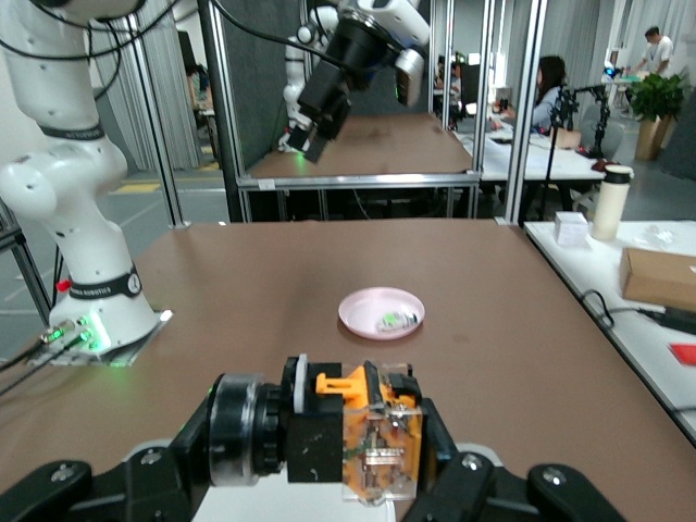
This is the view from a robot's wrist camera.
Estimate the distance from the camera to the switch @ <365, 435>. Measured from the camera, the switch @ <365, 435> is 4.9 inches away.
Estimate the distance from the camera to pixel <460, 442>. Measured from the camera, pixel <460, 442> is 24.1 inches away.
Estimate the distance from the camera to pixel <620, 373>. Measured from the camera, pixel <620, 373> is 28.5 inches away.
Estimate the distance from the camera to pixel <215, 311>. Measured from the camera, pixel <215, 311> is 37.8 inches away.
